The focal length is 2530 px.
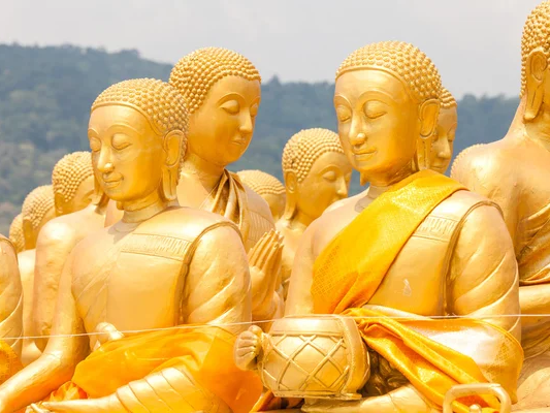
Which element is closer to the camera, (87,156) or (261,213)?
(261,213)

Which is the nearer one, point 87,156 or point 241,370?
point 241,370

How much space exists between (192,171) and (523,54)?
7.70ft

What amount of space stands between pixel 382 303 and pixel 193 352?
0.89 meters

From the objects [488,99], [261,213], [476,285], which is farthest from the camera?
[488,99]

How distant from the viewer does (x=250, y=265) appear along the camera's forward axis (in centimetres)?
1228

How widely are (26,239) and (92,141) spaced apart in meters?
8.78

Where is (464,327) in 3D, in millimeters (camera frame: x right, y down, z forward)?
(738, 471, 9844)

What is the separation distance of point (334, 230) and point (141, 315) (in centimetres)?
90

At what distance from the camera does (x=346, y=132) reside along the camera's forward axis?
10.5m

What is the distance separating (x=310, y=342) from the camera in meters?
9.44

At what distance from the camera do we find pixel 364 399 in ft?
31.5

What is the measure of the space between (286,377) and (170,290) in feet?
4.46

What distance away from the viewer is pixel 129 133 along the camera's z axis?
11035mm

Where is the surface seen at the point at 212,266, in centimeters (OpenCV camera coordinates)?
(-27, 25, 1070)

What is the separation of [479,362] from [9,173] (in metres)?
21.8

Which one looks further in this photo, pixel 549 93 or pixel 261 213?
pixel 261 213

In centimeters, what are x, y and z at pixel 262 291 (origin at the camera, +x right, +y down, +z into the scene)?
(-6, 42, 1236)

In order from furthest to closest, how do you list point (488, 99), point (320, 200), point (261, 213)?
point (488, 99), point (320, 200), point (261, 213)

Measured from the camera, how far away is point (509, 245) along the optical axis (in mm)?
10139

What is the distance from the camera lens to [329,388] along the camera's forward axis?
371 inches

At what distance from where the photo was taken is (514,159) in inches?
462

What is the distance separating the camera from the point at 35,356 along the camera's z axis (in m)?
15.8
